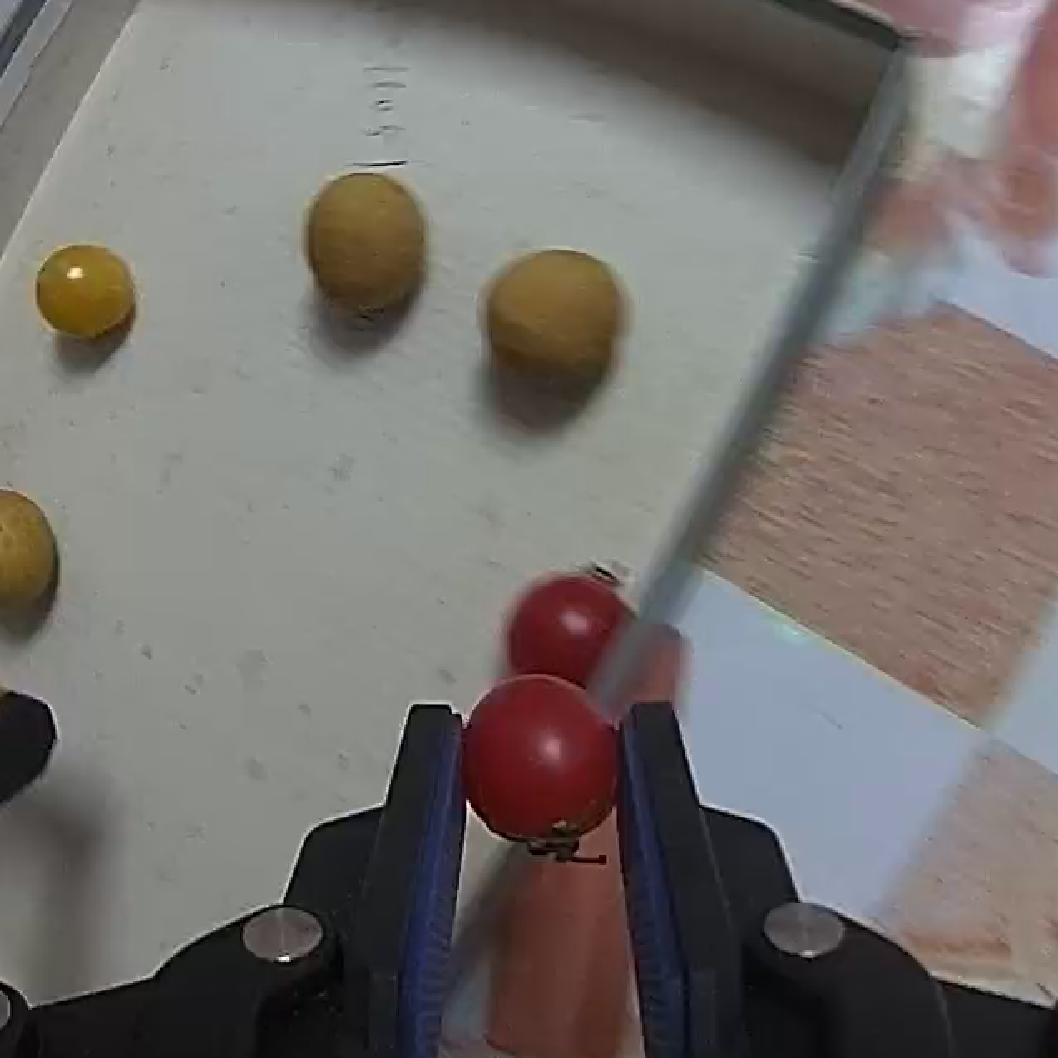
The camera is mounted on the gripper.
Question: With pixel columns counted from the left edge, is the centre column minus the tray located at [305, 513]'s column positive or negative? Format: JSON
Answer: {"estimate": "positive"}

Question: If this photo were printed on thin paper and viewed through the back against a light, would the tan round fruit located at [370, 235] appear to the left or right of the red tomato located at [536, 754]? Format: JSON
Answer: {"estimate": "right"}

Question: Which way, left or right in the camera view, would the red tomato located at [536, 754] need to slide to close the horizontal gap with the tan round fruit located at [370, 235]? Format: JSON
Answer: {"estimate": "left"}

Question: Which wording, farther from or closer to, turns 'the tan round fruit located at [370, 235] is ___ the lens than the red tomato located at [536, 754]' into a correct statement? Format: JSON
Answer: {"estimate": "farther from"}

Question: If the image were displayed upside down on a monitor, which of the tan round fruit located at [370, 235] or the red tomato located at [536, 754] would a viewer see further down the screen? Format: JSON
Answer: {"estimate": "the tan round fruit"}

